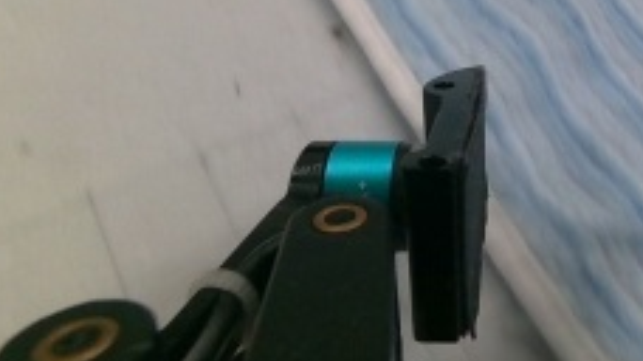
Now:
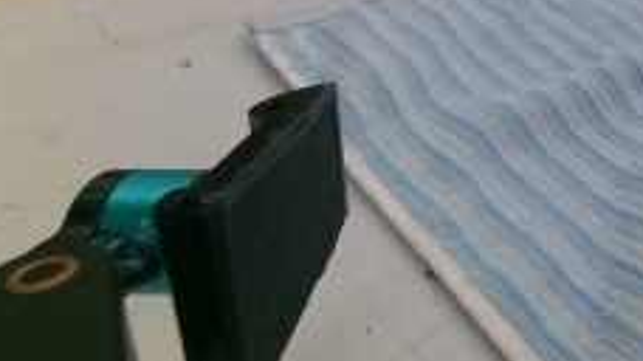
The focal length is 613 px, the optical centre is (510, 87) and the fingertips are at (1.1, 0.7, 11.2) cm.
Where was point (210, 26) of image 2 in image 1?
out of view
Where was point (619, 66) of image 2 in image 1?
out of view
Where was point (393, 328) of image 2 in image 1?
[277, 89]
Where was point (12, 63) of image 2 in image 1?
out of view
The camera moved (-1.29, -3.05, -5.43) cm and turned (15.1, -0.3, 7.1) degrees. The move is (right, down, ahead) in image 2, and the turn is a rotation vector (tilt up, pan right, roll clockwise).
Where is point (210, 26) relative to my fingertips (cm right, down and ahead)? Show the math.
In image 1: out of view, so can't triangulate
Depth ≈ 29.5 cm
Right of the camera ≈ -14.6 cm
Down from the camera ≈ -3.0 cm
From the fingertips = (right, down, depth) − fingertips = (-14.6, -3.0, 29.5) − (1.1, 0.7, 11.2) = (-15.7, -3.7, 18.3) cm
Would the fingertips close on that exact spot? no
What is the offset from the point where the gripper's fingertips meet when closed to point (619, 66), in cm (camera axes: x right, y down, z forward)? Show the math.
In image 1: out of view, so can't triangulate
Depth ≈ 31.6 cm
Right of the camera = (x − centre x) × depth / focal length = (619 − 510) × 31.6 / 613 = 5.6 cm
Down from the camera = (y − centre y) × depth / focal length = (66 − 87) × 31.6 / 613 = -1.1 cm
From the fingertips = (right, down, depth) − fingertips = (5.6, -1.1, 31.6) − (1.1, 0.7, 11.2) = (4.5, -1.8, 20.4) cm
Would the fingertips close on that exact spot? no
